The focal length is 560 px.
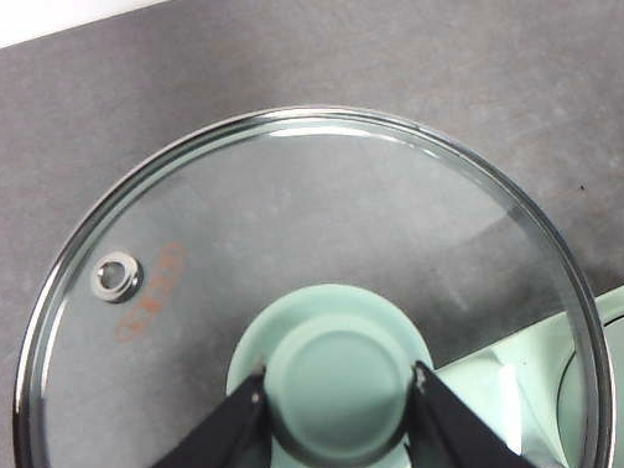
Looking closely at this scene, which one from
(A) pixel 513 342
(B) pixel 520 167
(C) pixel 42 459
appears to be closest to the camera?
(C) pixel 42 459

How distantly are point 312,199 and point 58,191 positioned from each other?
0.20m

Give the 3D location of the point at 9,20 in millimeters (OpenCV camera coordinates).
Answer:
(-248, -176, 482)

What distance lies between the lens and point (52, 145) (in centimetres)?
45.8

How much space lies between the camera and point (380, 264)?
0.43 metres

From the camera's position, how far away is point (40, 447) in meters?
0.14

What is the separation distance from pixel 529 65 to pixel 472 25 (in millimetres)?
63

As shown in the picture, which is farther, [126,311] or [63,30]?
[63,30]

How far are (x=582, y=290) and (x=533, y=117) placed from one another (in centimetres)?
36.6

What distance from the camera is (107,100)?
1.548ft

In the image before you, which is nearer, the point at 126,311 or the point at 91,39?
the point at 126,311

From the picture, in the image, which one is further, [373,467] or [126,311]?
[126,311]

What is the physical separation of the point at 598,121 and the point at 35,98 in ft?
1.54

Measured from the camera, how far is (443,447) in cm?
8.4

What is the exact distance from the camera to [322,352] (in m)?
0.11

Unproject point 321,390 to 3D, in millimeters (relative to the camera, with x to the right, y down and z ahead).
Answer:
(2, 29, 105)

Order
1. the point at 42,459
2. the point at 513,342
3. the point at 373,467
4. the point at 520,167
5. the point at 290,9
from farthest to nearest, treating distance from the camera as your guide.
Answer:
the point at 290,9 → the point at 520,167 → the point at 513,342 → the point at 42,459 → the point at 373,467

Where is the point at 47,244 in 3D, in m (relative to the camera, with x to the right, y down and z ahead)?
(-0.197, 0.008, 0.432)

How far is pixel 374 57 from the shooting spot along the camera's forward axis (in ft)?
1.64

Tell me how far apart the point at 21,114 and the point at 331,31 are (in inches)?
10.45

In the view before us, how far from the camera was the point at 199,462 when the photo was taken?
83 millimetres

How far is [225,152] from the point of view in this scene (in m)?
0.16

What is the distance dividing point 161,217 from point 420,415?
0.09 metres
